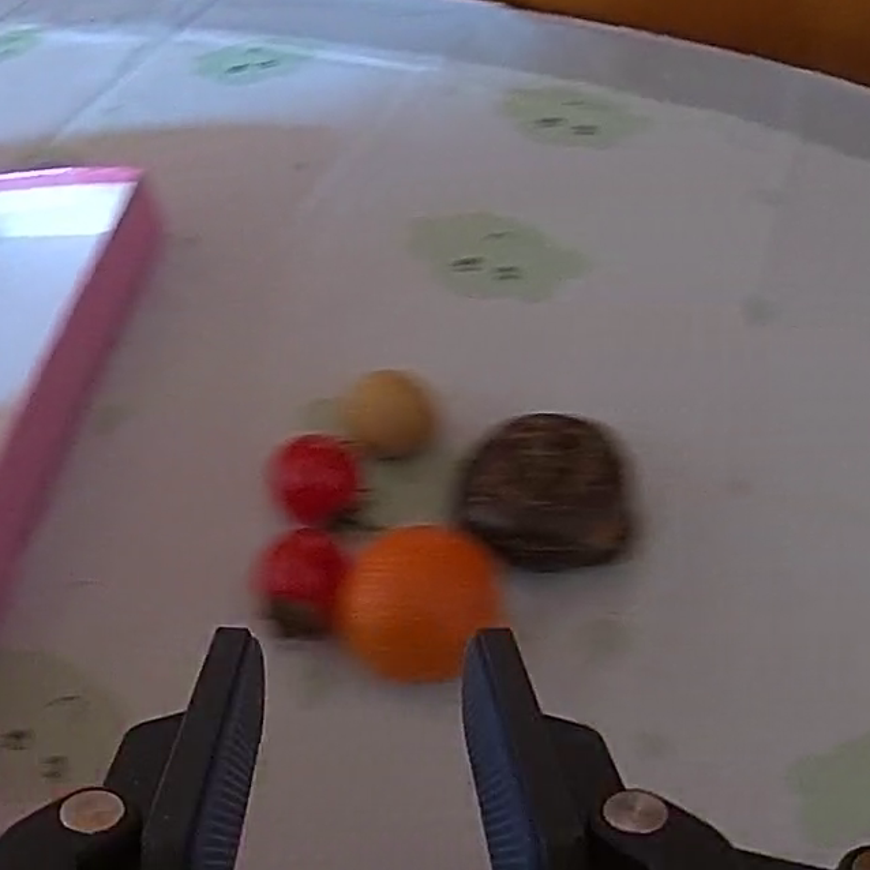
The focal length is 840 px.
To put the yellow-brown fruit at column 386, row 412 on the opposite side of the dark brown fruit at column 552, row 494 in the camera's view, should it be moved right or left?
right
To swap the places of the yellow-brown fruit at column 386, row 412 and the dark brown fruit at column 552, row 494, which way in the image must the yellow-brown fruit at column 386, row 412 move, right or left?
right
